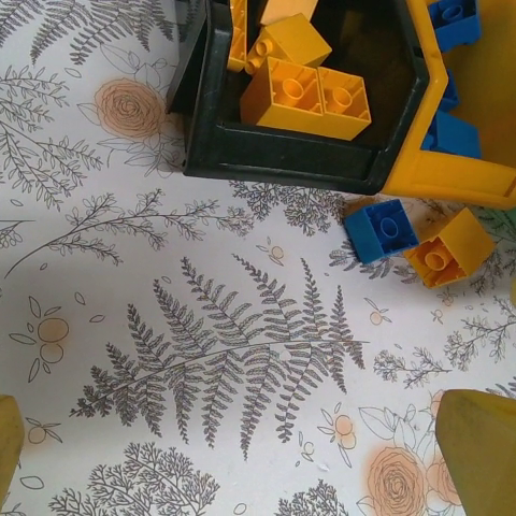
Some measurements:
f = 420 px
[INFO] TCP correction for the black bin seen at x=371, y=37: Right by 9 cm, up by 8 cm
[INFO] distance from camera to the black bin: 24 cm
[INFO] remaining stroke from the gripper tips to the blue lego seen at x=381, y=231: 16 cm
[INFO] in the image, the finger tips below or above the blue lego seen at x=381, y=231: Below
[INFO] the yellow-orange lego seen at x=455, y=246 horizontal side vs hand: Right
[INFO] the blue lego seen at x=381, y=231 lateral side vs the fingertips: Right
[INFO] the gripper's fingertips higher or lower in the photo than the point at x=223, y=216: Lower
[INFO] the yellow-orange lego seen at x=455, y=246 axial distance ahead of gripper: 16 cm
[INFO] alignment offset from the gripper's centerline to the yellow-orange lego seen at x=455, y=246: Right by 14 cm, down by 3 cm
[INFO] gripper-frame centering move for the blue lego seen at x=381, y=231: Right by 9 cm, down by 2 cm
